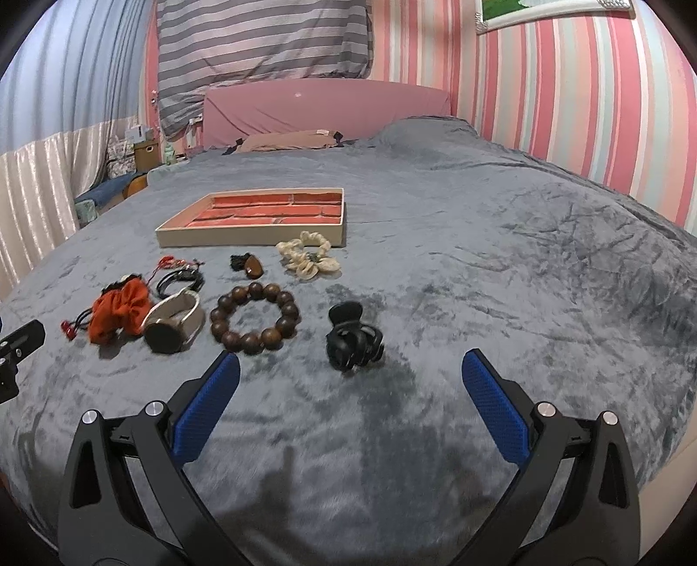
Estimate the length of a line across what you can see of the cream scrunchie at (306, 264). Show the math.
Physical span: about 6.3 cm
Opposite edges: (285, 267), (330, 246)
Span in the image = sqrt((330 - 285)^2 + (267 - 246)^2) = 50 px
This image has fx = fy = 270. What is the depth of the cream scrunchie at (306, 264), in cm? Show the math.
Depth = focal length * physical span / span in the image = 270 * 6.3 / 50 = 34.0 cm
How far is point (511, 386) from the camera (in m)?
0.08
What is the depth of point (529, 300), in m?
0.30
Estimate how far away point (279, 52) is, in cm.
146.1
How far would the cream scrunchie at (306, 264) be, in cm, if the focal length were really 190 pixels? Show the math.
Depth = focal length * physical span / span in the image = 190 * 6.3 / 50 = 23.9 cm
